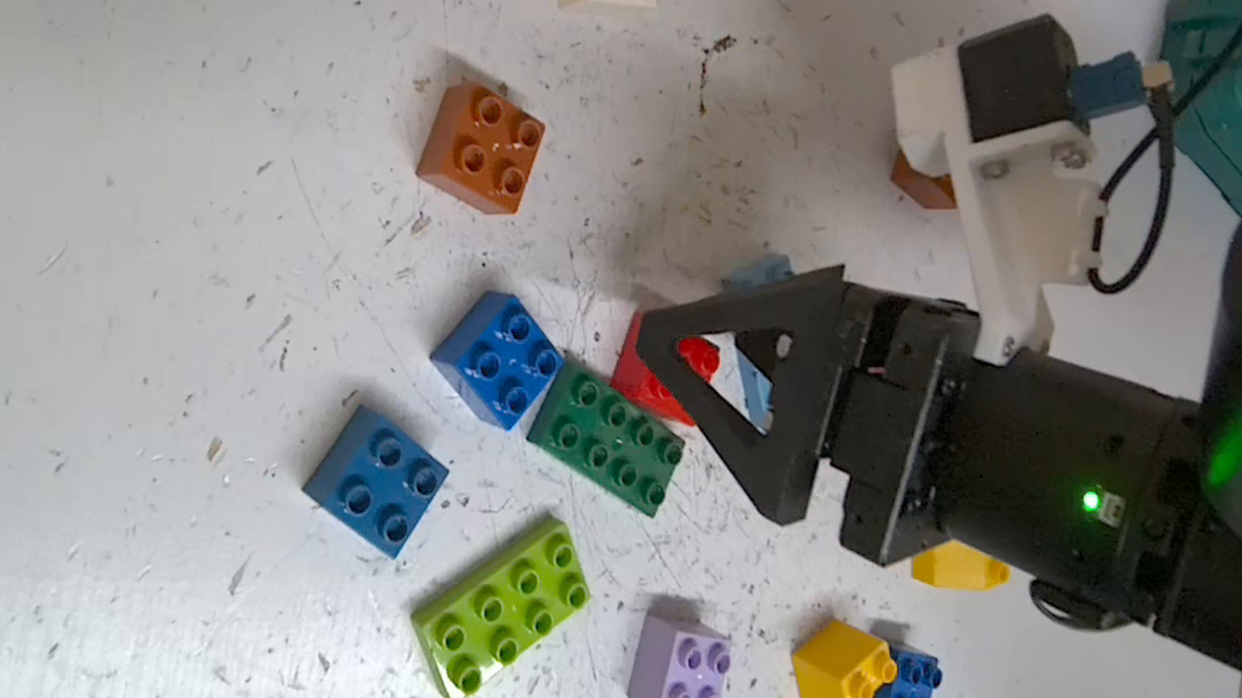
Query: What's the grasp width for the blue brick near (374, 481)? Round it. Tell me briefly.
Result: Just about 4 cm.
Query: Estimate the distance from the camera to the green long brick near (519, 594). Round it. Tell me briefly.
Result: I'd estimate 32 cm.
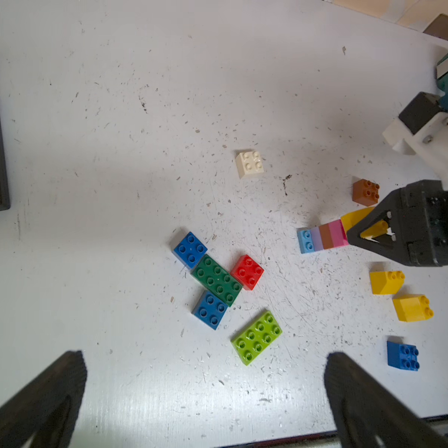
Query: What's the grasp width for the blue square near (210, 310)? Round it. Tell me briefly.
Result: Just about 3 cm.
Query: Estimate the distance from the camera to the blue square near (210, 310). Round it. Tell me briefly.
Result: I'd estimate 30 cm.
